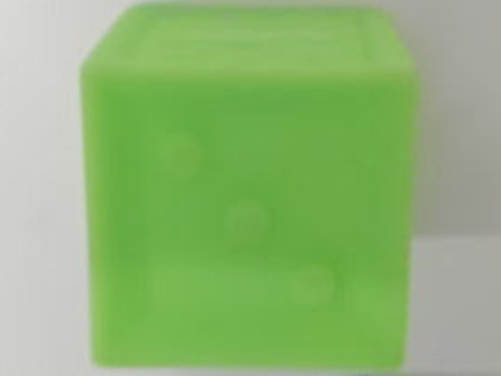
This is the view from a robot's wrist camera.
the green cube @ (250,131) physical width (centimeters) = 5.2
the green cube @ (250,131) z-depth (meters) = 0.148
